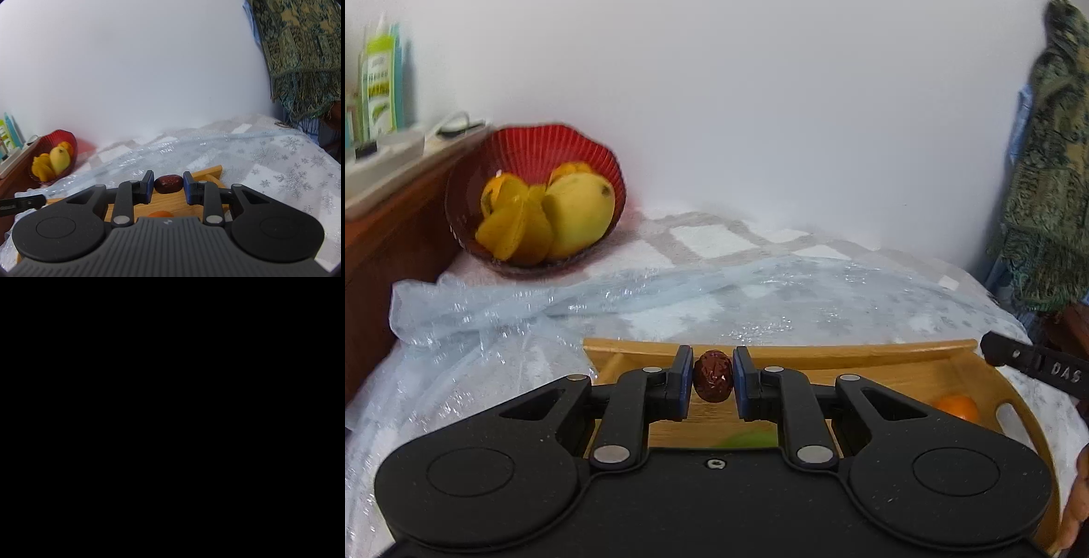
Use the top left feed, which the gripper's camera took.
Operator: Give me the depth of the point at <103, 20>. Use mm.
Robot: 383 mm
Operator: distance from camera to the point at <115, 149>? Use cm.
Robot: 51.3 cm
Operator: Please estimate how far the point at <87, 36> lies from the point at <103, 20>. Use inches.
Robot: 3.1 in
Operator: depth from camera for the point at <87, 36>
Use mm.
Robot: 404 mm
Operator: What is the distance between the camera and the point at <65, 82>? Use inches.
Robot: 18.5 in
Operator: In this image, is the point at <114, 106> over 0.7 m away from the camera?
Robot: no
